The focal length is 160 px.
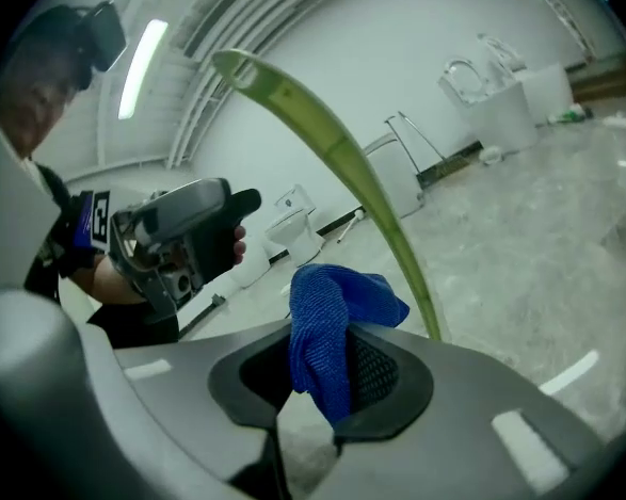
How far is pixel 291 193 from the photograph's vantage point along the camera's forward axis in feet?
5.156

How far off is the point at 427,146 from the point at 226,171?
2694mm

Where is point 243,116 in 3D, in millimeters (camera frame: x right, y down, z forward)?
(-961, -1772, 1696)

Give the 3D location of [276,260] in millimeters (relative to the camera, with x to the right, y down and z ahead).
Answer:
(-614, 182, 2704)

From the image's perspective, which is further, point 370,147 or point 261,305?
point 261,305

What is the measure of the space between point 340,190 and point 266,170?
1.039m

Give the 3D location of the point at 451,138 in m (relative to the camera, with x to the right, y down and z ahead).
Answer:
(1.336, -1.086, 1.039)

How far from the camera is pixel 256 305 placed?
116.7 centimetres

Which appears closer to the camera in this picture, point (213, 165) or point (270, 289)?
point (270, 289)

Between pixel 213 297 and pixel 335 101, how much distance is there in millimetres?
2992

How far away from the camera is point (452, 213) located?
21.75 inches

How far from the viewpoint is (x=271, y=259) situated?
274.8 centimetres

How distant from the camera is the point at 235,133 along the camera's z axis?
1859 mm

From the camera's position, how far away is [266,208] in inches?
88.97

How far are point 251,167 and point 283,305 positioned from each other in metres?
1.982

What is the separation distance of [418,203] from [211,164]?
298.5 cm

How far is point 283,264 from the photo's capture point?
2.007 m

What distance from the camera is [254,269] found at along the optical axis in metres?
2.217

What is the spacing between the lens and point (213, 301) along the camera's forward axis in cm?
221.6

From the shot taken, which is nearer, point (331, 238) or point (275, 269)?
point (331, 238)

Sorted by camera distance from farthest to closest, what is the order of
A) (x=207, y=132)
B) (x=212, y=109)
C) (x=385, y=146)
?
(x=207, y=132) > (x=212, y=109) > (x=385, y=146)

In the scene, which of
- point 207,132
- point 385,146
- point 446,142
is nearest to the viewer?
point 385,146

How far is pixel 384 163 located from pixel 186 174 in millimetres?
3350
